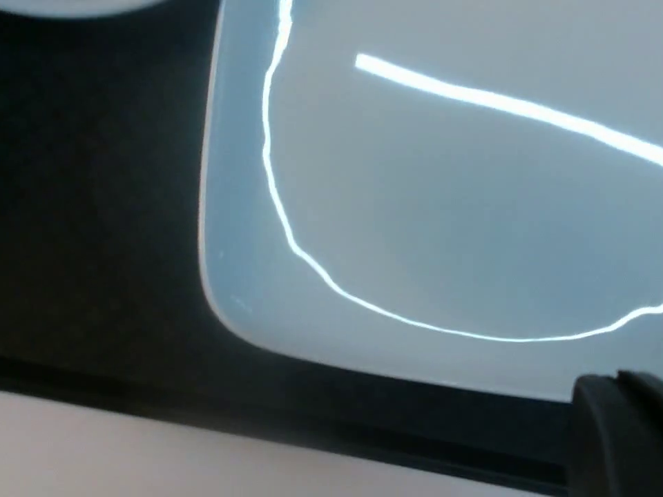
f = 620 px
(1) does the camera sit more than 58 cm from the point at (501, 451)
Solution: no
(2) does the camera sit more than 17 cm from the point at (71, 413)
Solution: yes
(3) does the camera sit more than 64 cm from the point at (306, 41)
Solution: no
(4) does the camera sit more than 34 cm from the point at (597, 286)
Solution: no
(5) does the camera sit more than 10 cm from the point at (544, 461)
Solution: yes
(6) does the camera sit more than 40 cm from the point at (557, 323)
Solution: no
